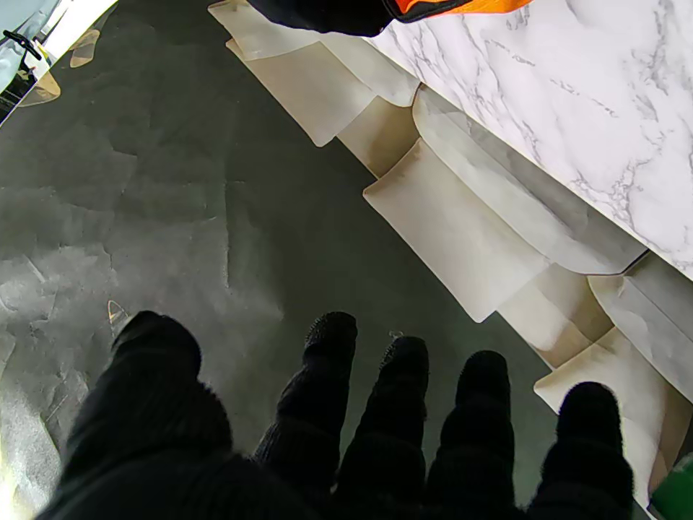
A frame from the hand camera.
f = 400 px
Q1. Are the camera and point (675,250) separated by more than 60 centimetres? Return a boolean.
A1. false

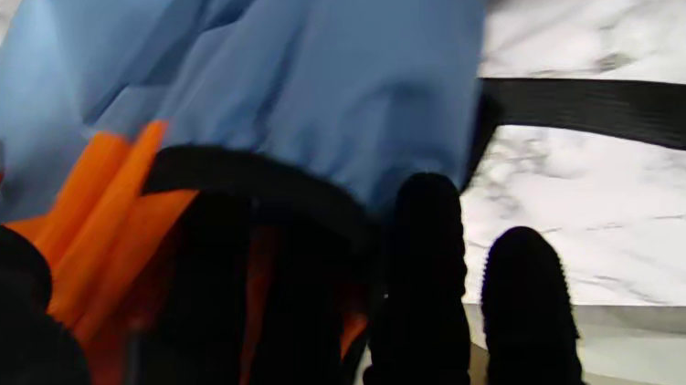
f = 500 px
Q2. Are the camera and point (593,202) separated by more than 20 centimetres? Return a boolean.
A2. true

